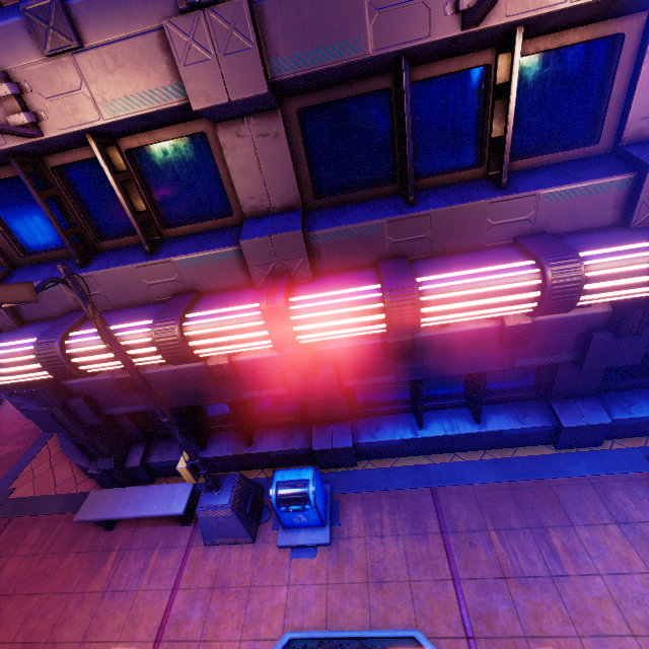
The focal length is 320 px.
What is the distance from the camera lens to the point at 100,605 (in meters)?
6.00

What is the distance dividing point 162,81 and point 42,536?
9585 mm

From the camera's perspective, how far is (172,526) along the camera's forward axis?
6.96 meters

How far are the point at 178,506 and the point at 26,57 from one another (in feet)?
23.6

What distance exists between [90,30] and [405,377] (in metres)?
6.10

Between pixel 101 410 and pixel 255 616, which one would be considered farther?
pixel 101 410

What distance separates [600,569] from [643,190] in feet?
18.3

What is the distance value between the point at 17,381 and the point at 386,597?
7.15 m

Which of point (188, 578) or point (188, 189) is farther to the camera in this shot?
point (188, 578)

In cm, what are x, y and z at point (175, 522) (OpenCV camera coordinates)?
(-322, 429, 702)

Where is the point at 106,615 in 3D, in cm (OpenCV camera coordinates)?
(-393, 525, 586)

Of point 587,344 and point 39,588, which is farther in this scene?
point 39,588

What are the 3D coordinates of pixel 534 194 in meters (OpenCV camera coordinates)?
(2.64, -1.63, 4.07)

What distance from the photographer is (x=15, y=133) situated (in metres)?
3.67

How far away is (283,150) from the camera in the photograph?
4.25 m

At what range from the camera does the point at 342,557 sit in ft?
19.3

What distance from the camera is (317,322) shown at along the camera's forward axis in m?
4.25

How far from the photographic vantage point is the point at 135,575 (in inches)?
249

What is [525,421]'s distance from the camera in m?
6.63

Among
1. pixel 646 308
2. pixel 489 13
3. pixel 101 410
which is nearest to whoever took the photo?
pixel 489 13

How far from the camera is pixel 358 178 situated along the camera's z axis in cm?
470

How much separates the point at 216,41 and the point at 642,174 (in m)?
5.00

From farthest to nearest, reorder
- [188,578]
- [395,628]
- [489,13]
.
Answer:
[188,578] > [395,628] > [489,13]
